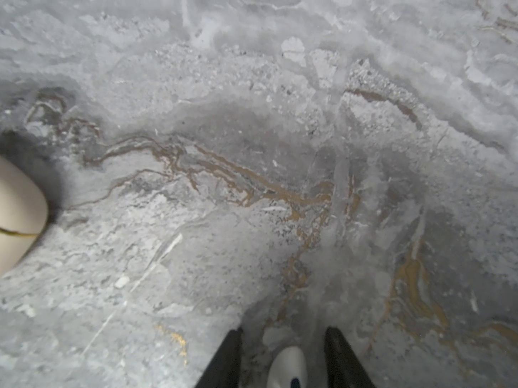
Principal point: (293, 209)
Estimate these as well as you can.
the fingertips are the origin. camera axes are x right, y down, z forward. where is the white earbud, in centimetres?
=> [0.3, 1.2, -0.1]
